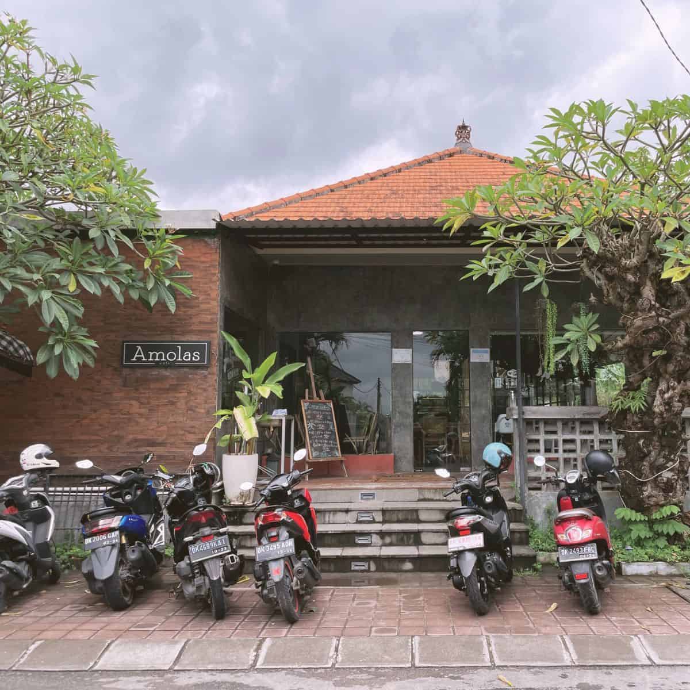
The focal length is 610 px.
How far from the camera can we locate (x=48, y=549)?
5.57m

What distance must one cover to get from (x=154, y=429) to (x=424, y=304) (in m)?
4.47

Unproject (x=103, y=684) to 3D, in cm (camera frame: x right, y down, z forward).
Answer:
(-153, 214, 382)

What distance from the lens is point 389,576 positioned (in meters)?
5.85

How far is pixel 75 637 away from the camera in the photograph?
4434mm

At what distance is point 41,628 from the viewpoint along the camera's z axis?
183 inches

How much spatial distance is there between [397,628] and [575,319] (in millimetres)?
3303

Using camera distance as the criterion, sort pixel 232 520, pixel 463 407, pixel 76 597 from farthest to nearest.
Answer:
pixel 463 407
pixel 232 520
pixel 76 597

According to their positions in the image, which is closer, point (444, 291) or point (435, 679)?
point (435, 679)

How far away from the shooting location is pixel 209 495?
5348 millimetres

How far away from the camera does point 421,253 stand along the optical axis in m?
8.76

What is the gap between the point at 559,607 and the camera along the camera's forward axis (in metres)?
4.89

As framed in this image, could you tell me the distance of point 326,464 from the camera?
9109mm

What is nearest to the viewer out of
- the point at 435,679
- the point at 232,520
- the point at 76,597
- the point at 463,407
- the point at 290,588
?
the point at 435,679

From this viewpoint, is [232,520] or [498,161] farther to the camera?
[498,161]

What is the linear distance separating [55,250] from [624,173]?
5933 mm

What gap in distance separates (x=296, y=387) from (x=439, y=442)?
7.77 feet

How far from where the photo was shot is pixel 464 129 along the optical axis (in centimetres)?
1198

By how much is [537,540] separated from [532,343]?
3952 millimetres

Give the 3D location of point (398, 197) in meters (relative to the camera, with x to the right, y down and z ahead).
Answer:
(0.81, -2.26, 9.26)

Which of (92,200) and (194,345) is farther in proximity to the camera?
(194,345)

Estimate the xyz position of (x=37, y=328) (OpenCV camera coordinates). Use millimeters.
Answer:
(-3714, -205, 7301)

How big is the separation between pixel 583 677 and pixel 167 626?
9.83ft
